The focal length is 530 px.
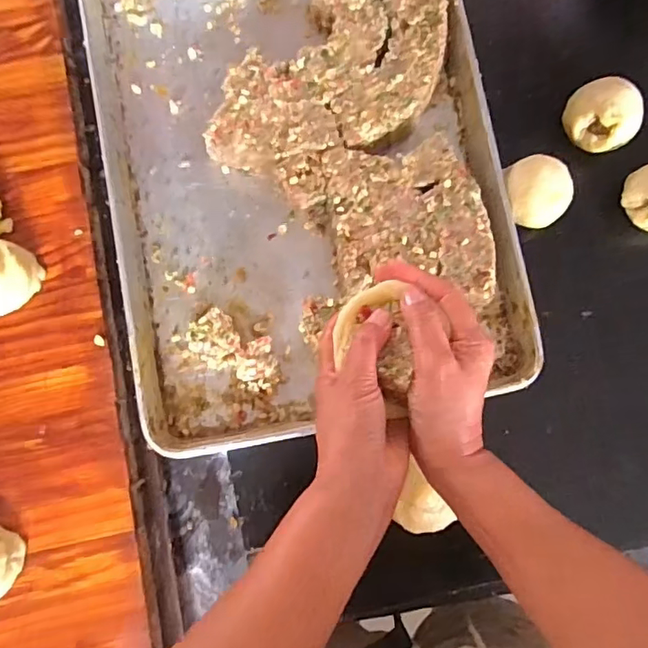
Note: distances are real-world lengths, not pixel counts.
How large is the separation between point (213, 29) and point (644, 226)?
52.9 cm

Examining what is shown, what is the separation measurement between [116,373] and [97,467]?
0.306 ft

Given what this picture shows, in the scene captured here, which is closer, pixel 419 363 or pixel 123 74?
pixel 419 363

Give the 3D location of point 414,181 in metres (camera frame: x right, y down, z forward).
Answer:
(0.094, -0.146, 0.543)

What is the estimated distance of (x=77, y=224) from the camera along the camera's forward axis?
0.56m

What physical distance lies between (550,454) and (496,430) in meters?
0.06

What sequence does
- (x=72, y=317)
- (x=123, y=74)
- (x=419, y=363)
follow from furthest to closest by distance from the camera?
(x=123, y=74), (x=72, y=317), (x=419, y=363)

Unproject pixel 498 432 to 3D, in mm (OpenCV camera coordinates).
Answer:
(189, 118, 571)

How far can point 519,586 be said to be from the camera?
1.112 feet

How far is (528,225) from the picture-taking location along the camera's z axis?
553 millimetres

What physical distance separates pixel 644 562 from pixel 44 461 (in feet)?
2.09

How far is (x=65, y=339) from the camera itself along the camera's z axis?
545 millimetres

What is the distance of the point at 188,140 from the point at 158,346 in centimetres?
23.0

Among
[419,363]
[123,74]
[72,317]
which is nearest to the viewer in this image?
[419,363]

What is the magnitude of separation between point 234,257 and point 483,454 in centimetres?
35.3

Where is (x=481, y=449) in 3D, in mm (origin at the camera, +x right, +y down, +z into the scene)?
(104, 82, 347)

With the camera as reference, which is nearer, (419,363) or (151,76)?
(419,363)

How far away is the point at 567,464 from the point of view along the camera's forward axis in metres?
0.56

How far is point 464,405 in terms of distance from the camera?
0.34 m

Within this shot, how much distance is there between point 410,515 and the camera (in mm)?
535

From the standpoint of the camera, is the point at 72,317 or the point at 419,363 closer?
the point at 419,363

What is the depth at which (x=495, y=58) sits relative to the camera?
25.24 inches

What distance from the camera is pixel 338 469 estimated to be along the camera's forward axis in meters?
0.33
